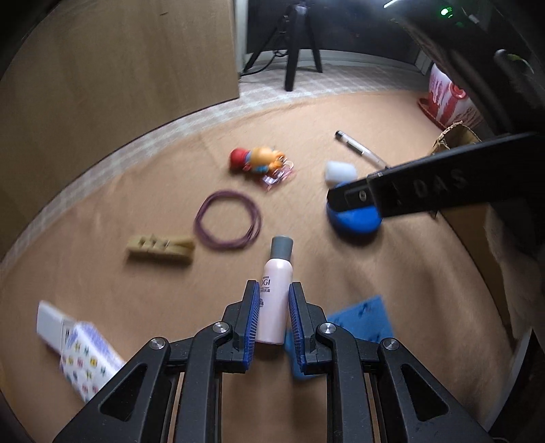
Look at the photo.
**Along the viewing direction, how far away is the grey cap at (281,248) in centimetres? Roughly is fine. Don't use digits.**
thirteen centimetres

